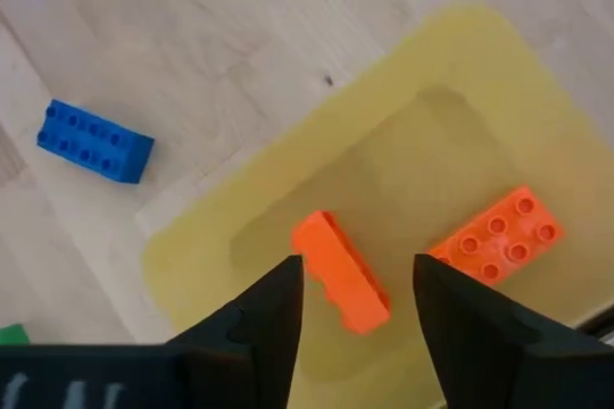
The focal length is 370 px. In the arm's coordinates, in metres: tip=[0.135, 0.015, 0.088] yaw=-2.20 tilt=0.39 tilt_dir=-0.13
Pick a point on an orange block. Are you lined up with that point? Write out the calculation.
Orange block: at (341, 270)
Going straight down, the gripper lands at: (375, 236)
Gap right in the image ≈ -0.016 m
Gap up in the image ≈ -0.014 m
Image right, in the arm's axes = (cos(yaw), sin(yaw)) = (cos(-2.20), sin(-2.20)) = (-0.589, -0.808)
Image up, in the arm's axes = (-sin(yaw), cos(yaw)) = (0.808, -0.589)
Move = gap right * image right + gap up * image up = -0.016 * (-0.589, -0.808) + (-0.014) * (0.808, -0.589) = (-0.002, 0.021) m
New position = tip + move = (0.135, 0.015) + (-0.002, 0.021) = (0.133, 0.036) m
Distance to move = sqrt((-0.002)^2 + 0.021^2) = 0.021 m
Lined up (within 0.02 m)? 0.021 >= 0.02, so no
